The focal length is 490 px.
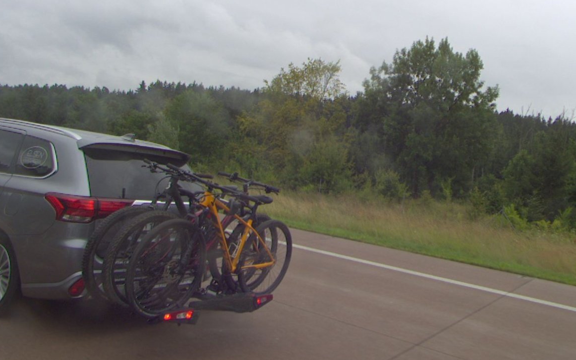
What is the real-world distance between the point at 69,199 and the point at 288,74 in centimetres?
4242

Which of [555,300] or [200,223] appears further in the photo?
[555,300]

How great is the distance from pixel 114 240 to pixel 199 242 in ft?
2.23

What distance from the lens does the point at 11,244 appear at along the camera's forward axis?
4224mm

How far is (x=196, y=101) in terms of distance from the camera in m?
48.6

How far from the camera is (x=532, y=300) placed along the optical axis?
25.1 feet

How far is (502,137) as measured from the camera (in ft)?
132

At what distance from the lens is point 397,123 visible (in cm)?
3721

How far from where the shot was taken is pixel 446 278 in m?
8.82

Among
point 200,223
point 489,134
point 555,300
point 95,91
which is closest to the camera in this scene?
point 200,223

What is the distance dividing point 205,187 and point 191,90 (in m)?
47.2

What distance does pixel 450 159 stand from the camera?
41.9 metres

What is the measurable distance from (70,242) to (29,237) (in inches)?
23.9

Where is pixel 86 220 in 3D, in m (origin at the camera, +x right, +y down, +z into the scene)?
(-1.46, 0.29, 3.78)

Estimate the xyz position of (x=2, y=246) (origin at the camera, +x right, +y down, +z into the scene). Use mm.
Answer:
(-2433, 550, 4510)

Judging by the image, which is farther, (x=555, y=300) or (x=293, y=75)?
(x=293, y=75)

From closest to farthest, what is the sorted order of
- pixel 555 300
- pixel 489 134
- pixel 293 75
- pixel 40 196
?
pixel 40 196
pixel 555 300
pixel 489 134
pixel 293 75

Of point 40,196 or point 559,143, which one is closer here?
point 40,196

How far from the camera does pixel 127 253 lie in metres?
3.26

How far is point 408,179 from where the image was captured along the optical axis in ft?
123

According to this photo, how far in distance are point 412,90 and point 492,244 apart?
79.7 ft

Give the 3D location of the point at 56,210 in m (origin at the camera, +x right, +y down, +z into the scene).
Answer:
(-1.73, 0.22, 3.91)

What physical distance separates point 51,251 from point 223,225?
159cm
